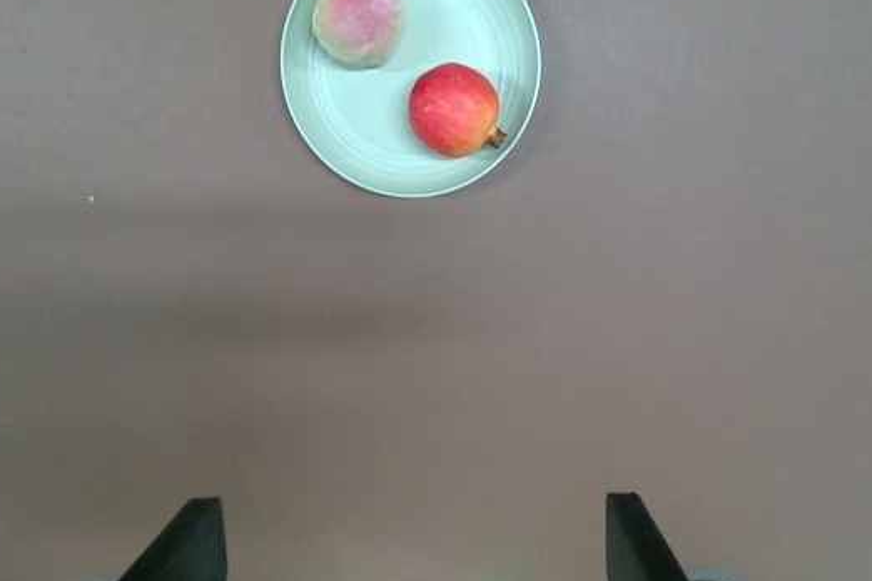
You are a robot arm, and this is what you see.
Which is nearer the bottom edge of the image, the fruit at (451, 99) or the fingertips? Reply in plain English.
The fingertips are nearer the bottom of the image than the fruit at (451, 99).

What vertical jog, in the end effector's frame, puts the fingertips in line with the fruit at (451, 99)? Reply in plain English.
The gripper should go 15.4 cm up.

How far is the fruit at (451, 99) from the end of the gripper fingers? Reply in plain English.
40.3 cm.

